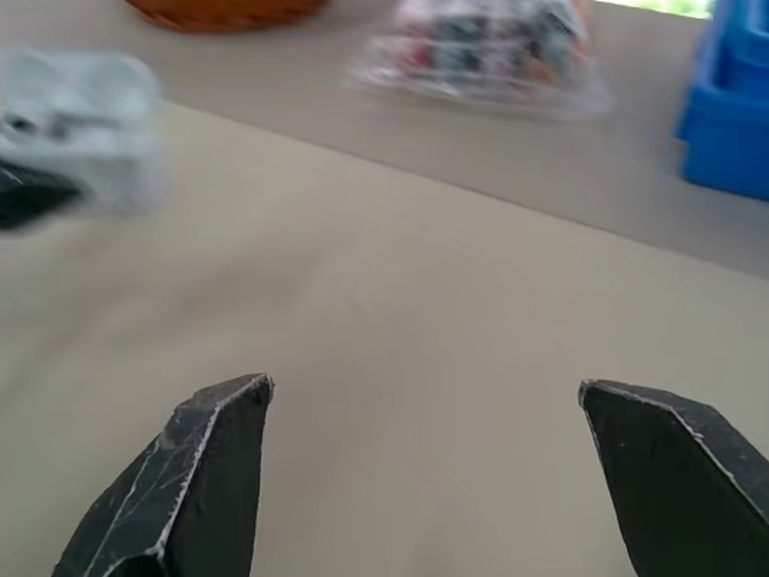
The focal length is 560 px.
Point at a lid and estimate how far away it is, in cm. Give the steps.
Location: (96, 86)
Edges: (75, 117), (78, 51)
Size in the image = √((78 - 75)² + (117 - 51)²) = 66 px
Physical size ≈ 2.4 cm
Distance = focal length · physical size / size in the image = 560 · 2.4 / 66 = 20.4 cm
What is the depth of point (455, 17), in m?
0.41
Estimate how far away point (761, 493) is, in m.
0.06
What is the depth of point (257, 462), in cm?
9.2
